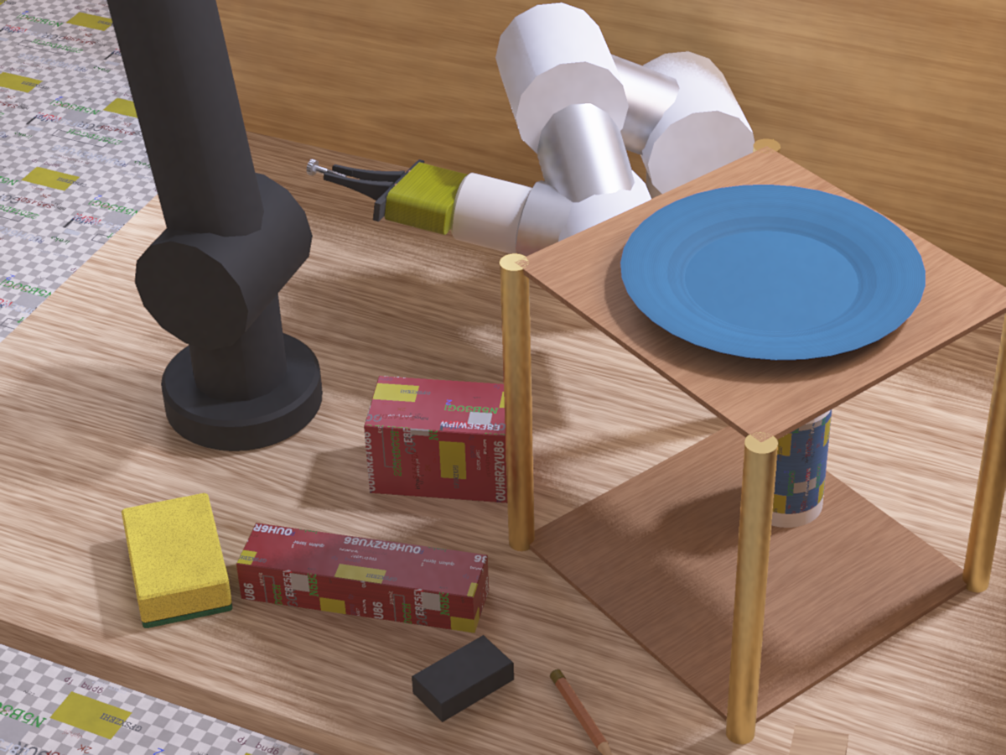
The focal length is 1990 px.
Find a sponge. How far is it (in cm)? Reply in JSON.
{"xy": [176, 560], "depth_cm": 158.5}
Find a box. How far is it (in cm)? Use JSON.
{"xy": [437, 439], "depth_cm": 164.6}
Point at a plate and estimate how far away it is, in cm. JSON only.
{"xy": [773, 272], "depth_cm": 144.3}
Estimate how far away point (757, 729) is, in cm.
147.7
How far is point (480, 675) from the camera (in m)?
1.499
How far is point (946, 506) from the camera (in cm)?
166.4
